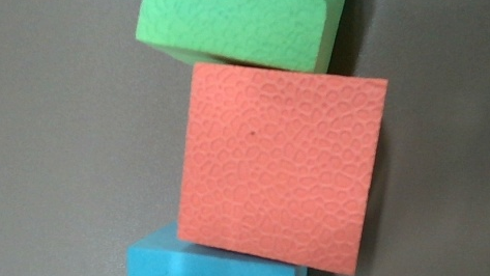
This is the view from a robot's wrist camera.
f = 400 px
Input: would the pink block at 281,147 be more than 3 cm across
Return a boolean.
Output: true
Input: Could you estimate how far the pink block at 281,147 is from the camera (centimeters)? Roughly is fine.
Output: around 13 cm
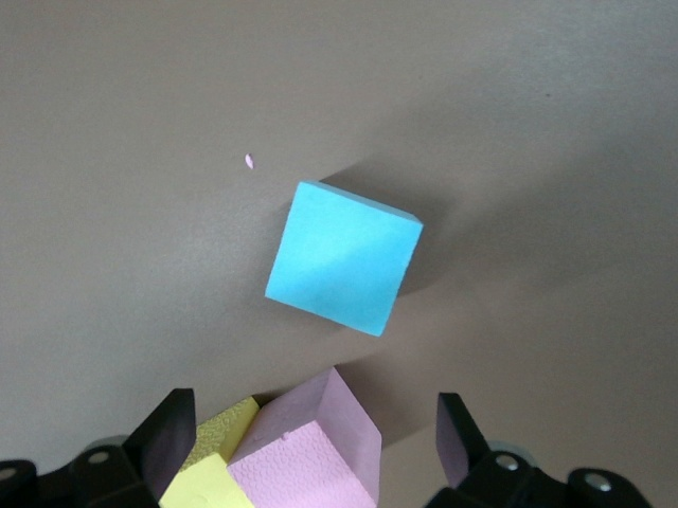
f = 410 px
Input: would the light blue block at 346,243 be more than 2.4 cm across
Return a boolean.
Output: true
Input: Could you estimate how far the pink block at 309,452 is from the camera (centimeters)? Roughly is fine.
Output: around 21 cm
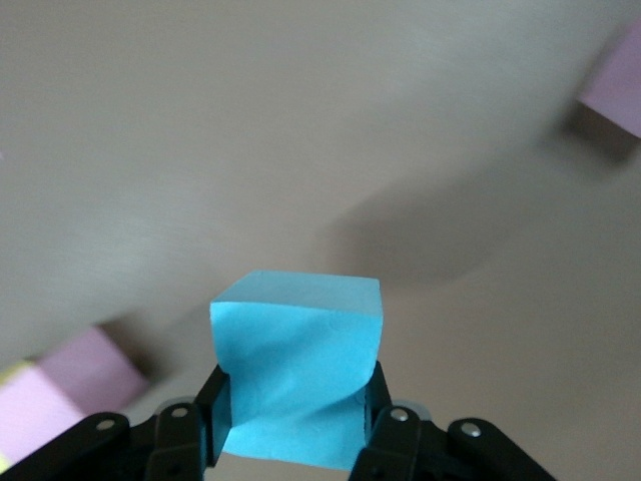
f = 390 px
Input: Could you estimate how far the light blue block is from the camera (centimeters)? Roughly is fine.
Output: around 13 cm
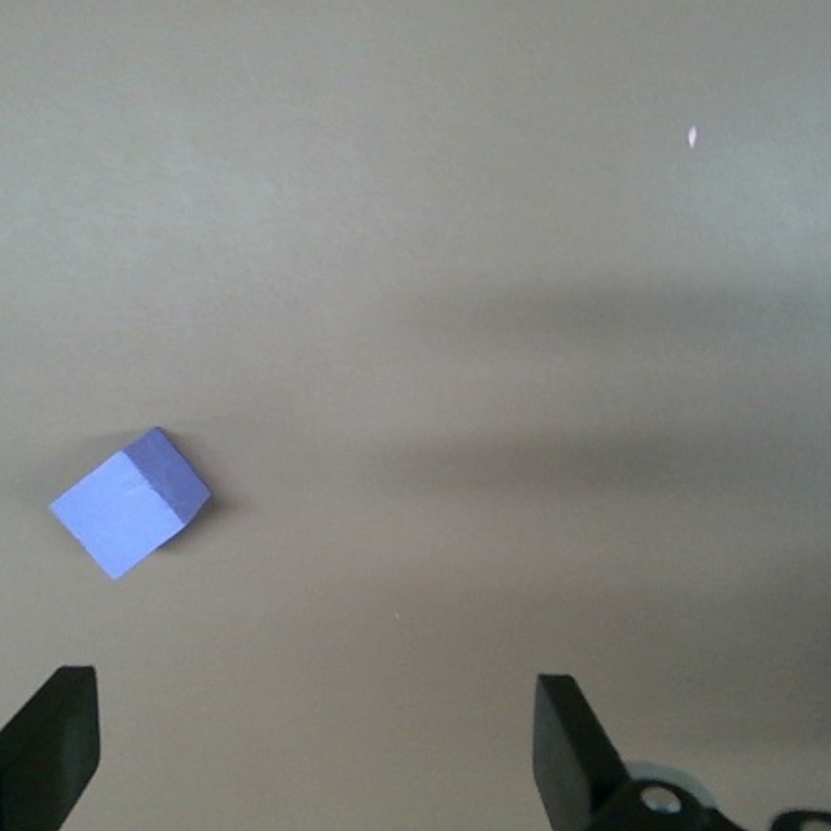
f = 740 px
Input: Could you estimate how far the blue block is from the camera (centimeters)? Roughly is fine.
Output: around 43 cm
